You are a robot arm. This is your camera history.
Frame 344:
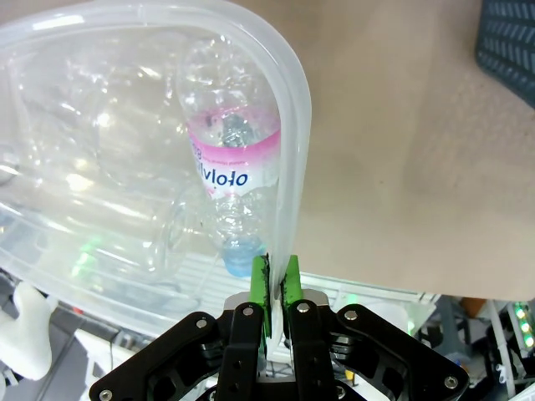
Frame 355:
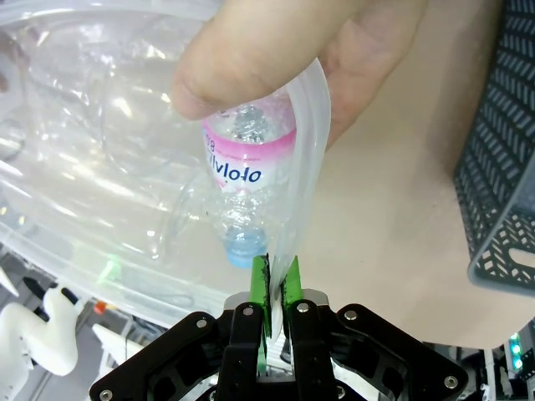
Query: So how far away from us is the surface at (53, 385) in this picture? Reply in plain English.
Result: About 202.6 cm from the camera.
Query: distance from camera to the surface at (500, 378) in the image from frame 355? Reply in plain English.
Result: The surface at (500, 378) in the image from frame 355 sits about 139.2 cm away.
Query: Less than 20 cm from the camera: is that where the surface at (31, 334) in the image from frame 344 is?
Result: no
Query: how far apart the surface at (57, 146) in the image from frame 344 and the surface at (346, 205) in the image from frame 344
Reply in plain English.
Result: About 33.5 cm.
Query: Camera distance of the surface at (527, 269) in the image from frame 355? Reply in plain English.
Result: 19.6 cm, roughly.
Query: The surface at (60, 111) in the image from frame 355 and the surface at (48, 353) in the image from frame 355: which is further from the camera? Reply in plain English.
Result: That's the surface at (48, 353) in the image from frame 355.
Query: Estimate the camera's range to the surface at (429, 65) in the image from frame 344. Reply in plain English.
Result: 22.6 cm or so.
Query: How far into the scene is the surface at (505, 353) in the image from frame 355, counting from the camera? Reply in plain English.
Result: 147.3 cm from the camera.
